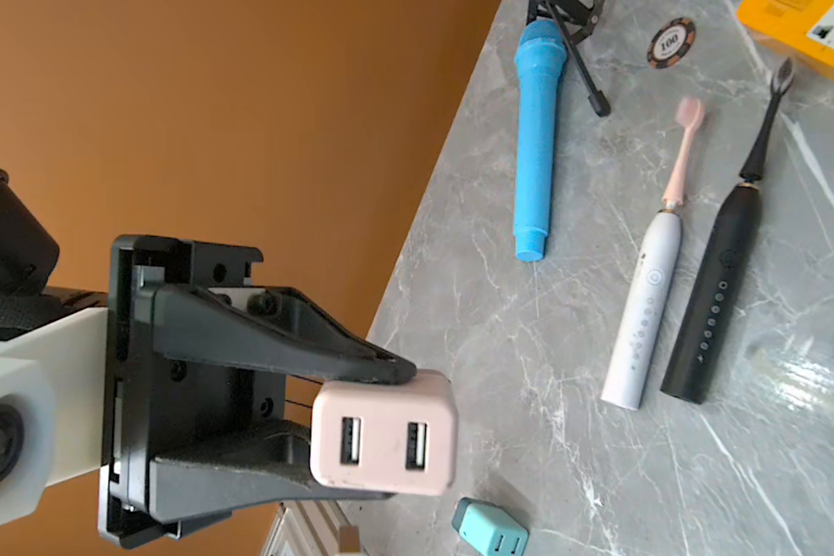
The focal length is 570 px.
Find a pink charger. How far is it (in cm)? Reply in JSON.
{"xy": [381, 429], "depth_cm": 15.4}
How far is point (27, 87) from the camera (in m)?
0.59
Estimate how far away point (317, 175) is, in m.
0.74
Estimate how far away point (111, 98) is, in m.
0.62
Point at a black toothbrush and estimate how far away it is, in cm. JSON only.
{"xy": [731, 241], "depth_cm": 36.6}
